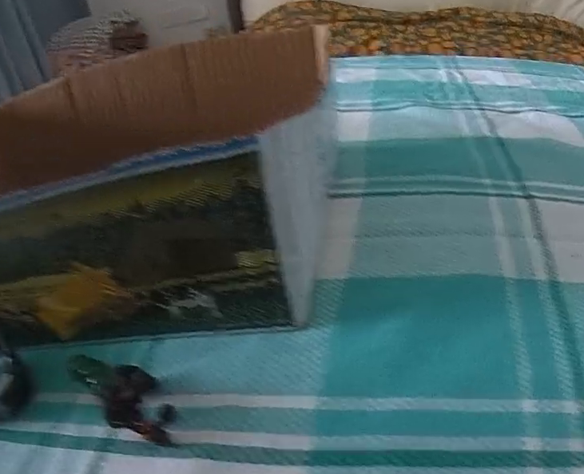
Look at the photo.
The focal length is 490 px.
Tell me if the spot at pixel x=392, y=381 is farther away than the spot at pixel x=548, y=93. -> No.
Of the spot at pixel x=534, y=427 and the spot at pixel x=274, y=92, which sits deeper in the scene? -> spot at pixel x=274, y=92
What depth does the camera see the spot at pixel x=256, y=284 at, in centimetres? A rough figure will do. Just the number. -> 19
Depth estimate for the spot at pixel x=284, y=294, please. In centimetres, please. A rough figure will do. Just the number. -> 19
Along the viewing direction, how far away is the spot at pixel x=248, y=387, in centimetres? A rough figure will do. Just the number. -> 18
